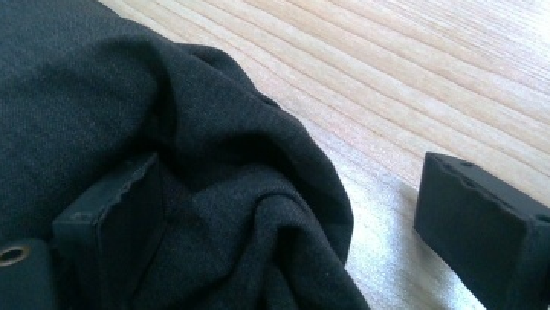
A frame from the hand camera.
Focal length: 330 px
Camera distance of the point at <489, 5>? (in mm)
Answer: 141 millimetres.
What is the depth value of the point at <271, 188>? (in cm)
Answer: 8.6 centimetres.
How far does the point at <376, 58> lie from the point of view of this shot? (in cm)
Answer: 13.3 centimetres.
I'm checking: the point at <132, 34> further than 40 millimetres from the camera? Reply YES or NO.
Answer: YES.
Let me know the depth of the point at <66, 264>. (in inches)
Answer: 2.3 inches.
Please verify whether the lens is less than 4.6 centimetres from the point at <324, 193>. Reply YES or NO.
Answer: NO.
